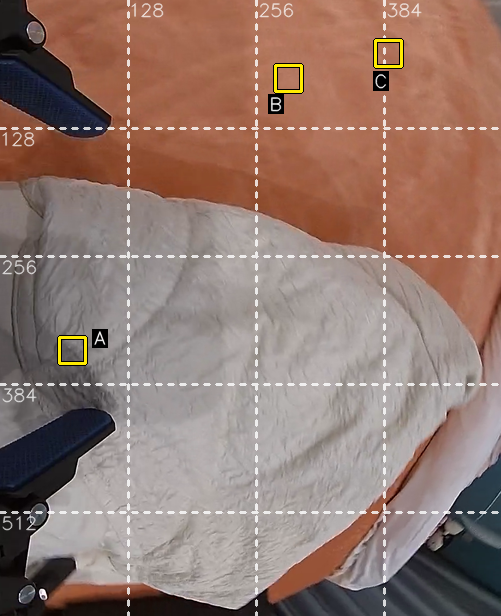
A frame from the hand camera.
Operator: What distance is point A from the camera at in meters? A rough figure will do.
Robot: 0.10 m
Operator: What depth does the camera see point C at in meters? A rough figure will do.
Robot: 0.25 m
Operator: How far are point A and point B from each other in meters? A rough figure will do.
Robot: 0.24 m
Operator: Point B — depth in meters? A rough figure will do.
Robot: 0.21 m
